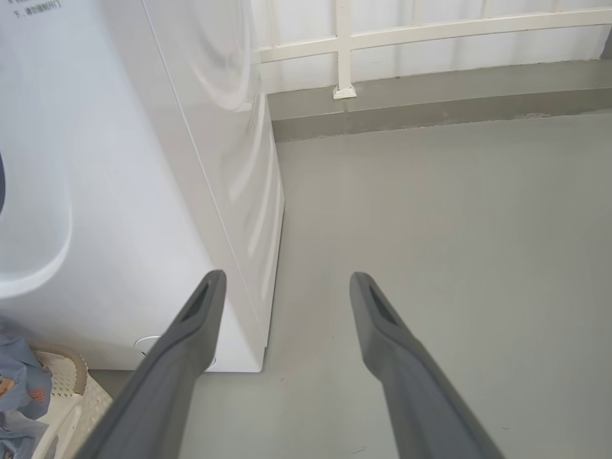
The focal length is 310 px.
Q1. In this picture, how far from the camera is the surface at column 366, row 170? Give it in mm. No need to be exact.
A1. About 811 millimeters.

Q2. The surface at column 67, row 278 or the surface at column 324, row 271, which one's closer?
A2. The surface at column 67, row 278.

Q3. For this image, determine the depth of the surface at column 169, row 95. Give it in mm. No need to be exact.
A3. About 208 millimeters.

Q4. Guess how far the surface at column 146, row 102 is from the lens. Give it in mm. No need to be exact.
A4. About 183 millimeters.

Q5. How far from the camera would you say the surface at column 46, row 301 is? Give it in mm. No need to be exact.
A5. About 318 millimeters.

